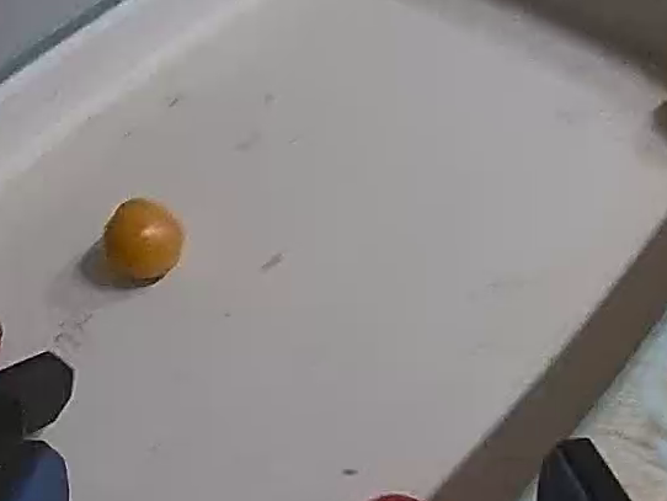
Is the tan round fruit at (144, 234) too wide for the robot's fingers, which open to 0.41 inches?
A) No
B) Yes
B) Yes
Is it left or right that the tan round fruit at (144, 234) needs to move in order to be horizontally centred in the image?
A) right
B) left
A) right
